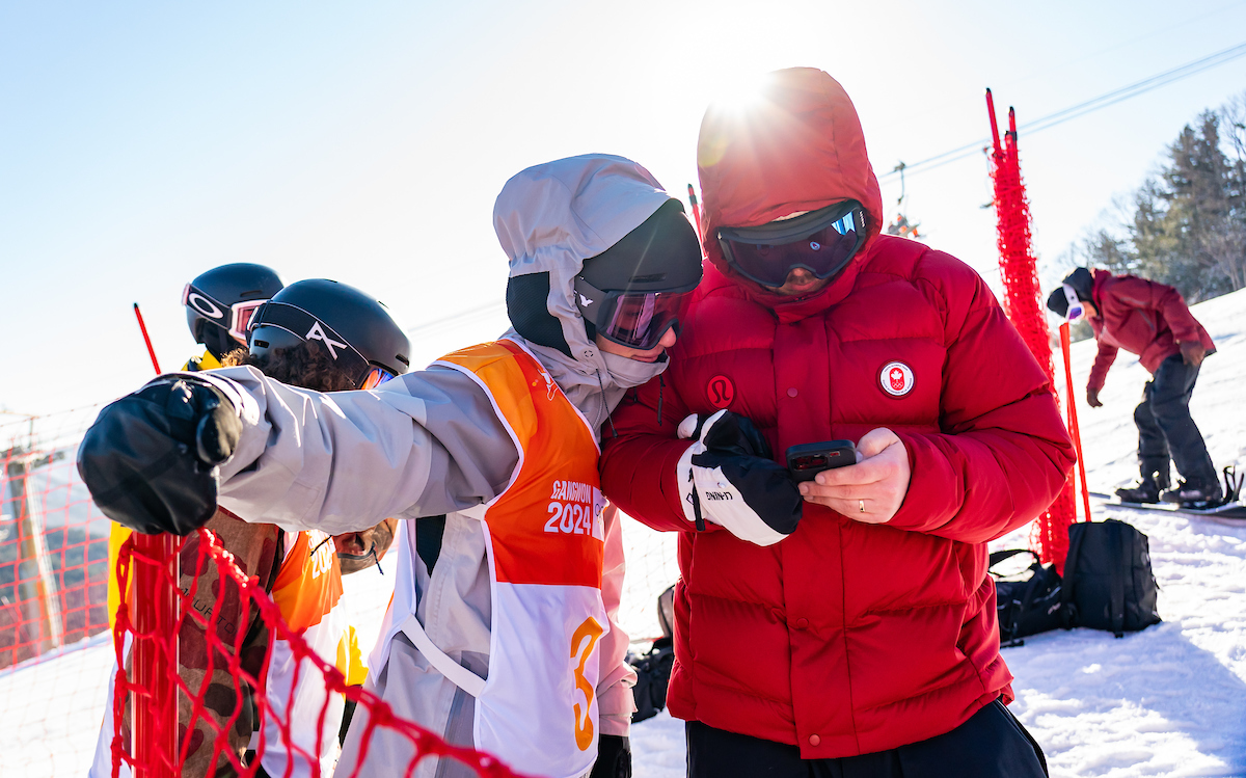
Operator: distance camera the mirrored goggle lens at x=796, y=253
Give it in millimetres.
Robot: 1083 millimeters
Operator: Is the white glove at x=735, y=480 in excess of 440 millimeters from the lens?
Robot: Yep
Operator: From where this photo was taken, how far away is the spot at x=986, y=352, in millimetres?
Robot: 1038 millimeters
Operator: How much distance lies between the white glove at x=735, y=480 and the mirrored goggle lens at x=796, y=253, point to point, in millimetres?
Robot: 325 millimeters
Operator: In this picture, how far from the camera is the spot at x=593, y=266, in millimetres?
Robot: 1113 millimeters
Operator: Depth of the spot at x=793, y=89 from the viewer, in millimetres?
Robot: 1081 millimeters
Operator: Depth estimate for the spot at x=884, y=605, please. Give it in millimetres.
Robot: 1016 millimeters
Operator: Work out how far the spot at x=793, y=89 is from the spot at x=884, y=605. Give it in millimetres.
Robot: 656 millimeters
